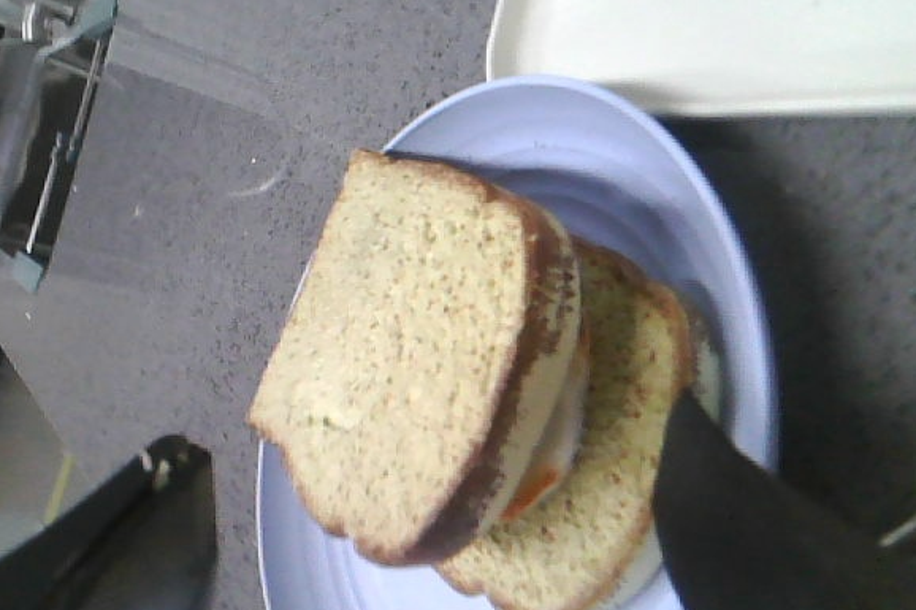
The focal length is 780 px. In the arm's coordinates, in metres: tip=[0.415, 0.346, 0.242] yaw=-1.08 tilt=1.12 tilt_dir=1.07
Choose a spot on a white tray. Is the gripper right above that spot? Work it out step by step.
White tray: at (701, 13)
Going straight down, the gripper lands at: (794, 557)
Offset right in the image ≈ 0.017 m (measured in the arm's xy plane; from this camera angle, the point appears left of the landing spot)
Offset up in the image ≈ 0.146 m
Image right, in the arm's axes = (cos(yaw), sin(yaw)) = (cos(-1.08), sin(-1.08)) = (0.471, -0.882)
Image up, in the arm's axes = (-sin(yaw), cos(yaw)) = (0.882, 0.471)
Move = offset right × image right + offset up × image up = 0.017 × (0.471, -0.882) + 0.146 × (0.882, 0.471) = (0.137, 0.054) m
Goal = tip + move = (0.415, 0.346) + (0.137, 0.054) = (0.552, 0.400) m
Length of the move = √(0.137² + 0.054²) = 0.147 m
Lined up (within 0.02 m)? 0.147 ≥ 0.02, so no
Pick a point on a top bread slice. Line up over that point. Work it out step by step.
Top bread slice: at (416, 371)
Going straight down, the gripper lands at: (794, 557)
Offset right in the image ≈ -0.060 m
Offset up in the image ≈ 0.048 m
Image right, in the arm's axes = (cos(yaw), sin(yaw)) = (cos(-1.08), sin(-1.08)) = (0.471, -0.882)
Image up, in the arm's axes = (-sin(yaw), cos(yaw)) = (0.882, 0.471)
Move = offset right × image right + offset up × image up = -0.060 × (0.471, -0.882) + 0.048 × (0.882, 0.471) = (0.014, 0.076) m
Goal = tip + move = (0.415, 0.346) + (0.014, 0.076) = (0.429, 0.422) m
Length of the move = √(0.014² + 0.076²) = 0.077 m
Lined up before the move (within 0.02 m)? 0.077 ≥ 0.02, so no
